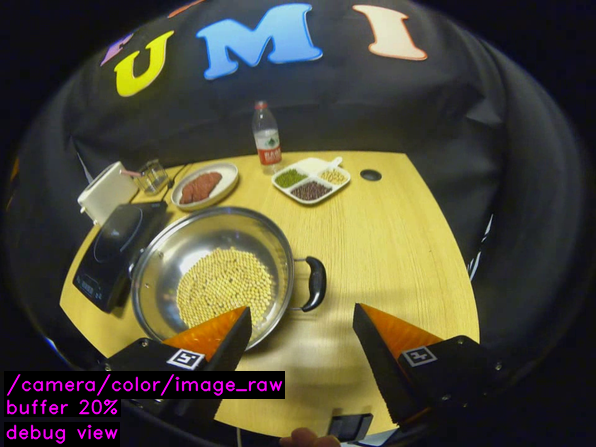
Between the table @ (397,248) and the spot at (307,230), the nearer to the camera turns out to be the table @ (397,248).
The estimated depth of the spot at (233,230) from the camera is 0.348 m.
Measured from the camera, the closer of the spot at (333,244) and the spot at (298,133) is the spot at (333,244).
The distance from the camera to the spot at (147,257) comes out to 0.286 m.
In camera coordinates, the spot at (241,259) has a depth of 0.327 m.
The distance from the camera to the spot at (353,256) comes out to 0.315 m.
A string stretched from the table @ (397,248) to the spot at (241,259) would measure 0.271 m.
